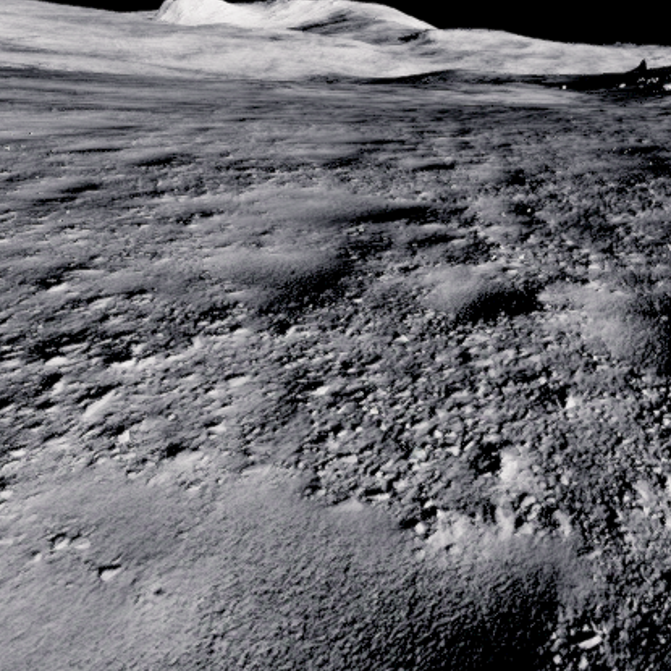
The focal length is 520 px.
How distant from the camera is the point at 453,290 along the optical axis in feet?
10.6

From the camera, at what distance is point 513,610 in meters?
1.29

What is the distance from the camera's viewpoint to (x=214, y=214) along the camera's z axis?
4.59 m

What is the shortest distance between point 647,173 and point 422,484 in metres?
6.40

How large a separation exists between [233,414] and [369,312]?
111 cm

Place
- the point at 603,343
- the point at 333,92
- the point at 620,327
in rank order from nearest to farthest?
the point at 603,343 < the point at 620,327 < the point at 333,92

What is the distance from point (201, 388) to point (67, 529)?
785 millimetres

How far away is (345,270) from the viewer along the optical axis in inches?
137

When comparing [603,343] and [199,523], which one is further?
[603,343]

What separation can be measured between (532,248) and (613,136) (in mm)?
6933

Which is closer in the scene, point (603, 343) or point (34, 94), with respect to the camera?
point (603, 343)

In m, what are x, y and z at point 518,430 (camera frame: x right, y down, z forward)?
(0.74, 0.39, 1.98)

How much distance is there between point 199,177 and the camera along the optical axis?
5806 mm

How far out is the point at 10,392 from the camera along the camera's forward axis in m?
2.26

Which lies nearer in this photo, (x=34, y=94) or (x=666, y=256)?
(x=666, y=256)

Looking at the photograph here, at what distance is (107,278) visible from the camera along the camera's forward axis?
3321 mm

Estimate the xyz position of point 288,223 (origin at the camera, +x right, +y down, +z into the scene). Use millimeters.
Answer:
(-353, -883, 4386)

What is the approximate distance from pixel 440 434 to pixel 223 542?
2.91 feet

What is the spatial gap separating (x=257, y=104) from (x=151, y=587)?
13177mm

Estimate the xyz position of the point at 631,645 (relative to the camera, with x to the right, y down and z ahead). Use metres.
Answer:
(0.77, 0.80, 1.19)

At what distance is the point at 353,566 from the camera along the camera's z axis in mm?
1444

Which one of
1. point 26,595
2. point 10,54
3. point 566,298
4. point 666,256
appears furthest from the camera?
point 10,54

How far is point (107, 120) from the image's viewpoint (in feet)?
30.4
